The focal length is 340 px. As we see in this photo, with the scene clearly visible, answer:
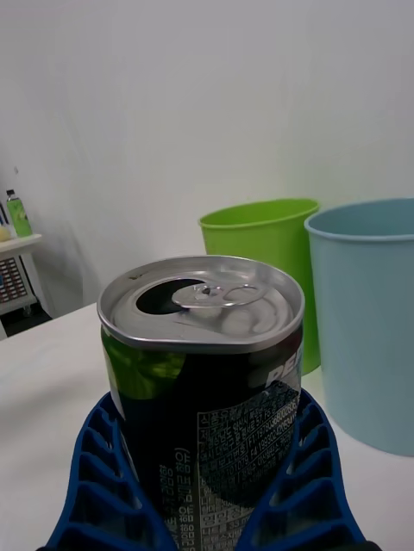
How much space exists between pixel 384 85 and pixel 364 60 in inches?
1.49

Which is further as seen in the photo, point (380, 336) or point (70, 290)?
point (70, 290)

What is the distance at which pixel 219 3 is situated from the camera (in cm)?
50.0

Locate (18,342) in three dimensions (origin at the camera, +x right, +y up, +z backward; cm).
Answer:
(-39.9, -13.9, -72.6)

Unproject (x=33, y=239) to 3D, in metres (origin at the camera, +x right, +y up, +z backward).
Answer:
(-0.695, 0.157, -1.377)

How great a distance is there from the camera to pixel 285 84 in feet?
1.519

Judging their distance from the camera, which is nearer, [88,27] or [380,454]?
[380,454]

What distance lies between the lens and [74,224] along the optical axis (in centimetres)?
141.6

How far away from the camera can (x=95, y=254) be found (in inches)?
52.74

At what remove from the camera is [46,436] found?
43.7 centimetres

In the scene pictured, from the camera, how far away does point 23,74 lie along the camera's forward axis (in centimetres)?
126.7

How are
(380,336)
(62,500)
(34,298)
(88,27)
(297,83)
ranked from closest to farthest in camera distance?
1. (380,336)
2. (62,500)
3. (297,83)
4. (88,27)
5. (34,298)

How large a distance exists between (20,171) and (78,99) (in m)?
1.072

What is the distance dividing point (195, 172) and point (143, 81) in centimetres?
23.1

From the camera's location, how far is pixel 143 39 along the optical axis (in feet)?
2.174

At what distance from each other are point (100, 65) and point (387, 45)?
2.299ft

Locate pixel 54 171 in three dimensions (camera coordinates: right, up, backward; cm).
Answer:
(-60.8, 43.6, -137.7)

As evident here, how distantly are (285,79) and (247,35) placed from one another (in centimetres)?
9.4

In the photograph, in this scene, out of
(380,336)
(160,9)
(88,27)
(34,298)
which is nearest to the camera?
(380,336)

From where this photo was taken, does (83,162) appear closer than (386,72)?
No

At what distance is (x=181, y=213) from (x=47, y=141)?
880mm

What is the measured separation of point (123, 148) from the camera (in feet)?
2.866

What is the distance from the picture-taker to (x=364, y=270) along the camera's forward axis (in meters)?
0.274
